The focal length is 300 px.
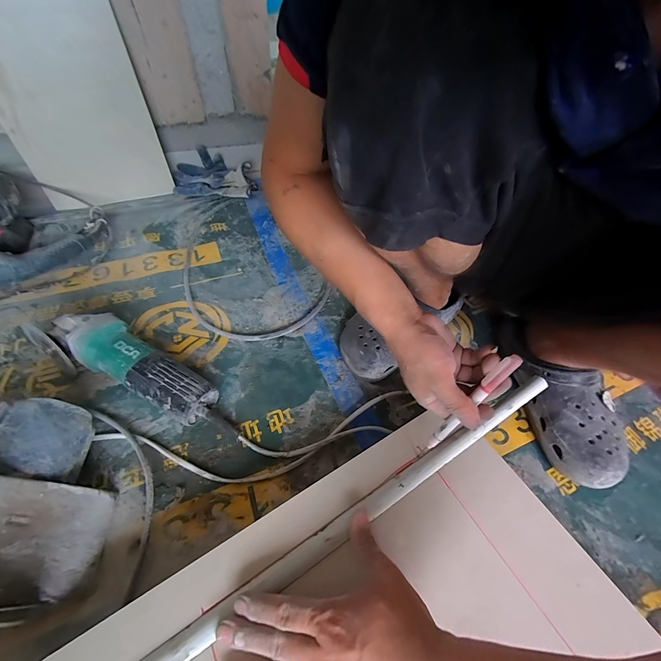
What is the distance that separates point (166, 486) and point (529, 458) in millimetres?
484

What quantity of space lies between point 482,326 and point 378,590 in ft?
1.548

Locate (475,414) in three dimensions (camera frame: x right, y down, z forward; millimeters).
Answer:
(147, 85, 306)

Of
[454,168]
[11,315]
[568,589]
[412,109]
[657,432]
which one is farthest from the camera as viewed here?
[11,315]

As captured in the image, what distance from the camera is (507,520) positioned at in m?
0.325

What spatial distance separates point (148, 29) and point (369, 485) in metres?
0.910

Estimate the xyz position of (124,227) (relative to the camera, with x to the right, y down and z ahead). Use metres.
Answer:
(-0.448, -0.223, 0.659)

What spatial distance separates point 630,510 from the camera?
0.388 meters

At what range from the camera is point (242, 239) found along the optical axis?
26.74 inches

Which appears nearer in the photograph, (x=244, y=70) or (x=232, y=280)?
(x=232, y=280)

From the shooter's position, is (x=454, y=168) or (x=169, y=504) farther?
(x=169, y=504)

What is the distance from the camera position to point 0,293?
52.2 cm

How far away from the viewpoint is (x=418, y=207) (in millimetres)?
182

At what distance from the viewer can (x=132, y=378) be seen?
15.81 inches

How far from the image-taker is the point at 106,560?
0.328 m

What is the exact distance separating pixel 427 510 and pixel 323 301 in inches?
14.64

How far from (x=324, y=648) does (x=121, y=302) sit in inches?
21.96

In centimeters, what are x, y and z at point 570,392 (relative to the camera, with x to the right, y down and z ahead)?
(32.7, 8.4, 41.3)

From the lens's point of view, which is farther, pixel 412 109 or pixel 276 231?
pixel 276 231

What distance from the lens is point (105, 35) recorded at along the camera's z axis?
0.650 meters

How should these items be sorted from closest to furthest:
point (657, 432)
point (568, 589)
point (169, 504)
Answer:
point (568, 589) < point (169, 504) < point (657, 432)

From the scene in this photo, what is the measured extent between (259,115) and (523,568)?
984 mm

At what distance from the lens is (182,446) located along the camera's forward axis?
406 mm
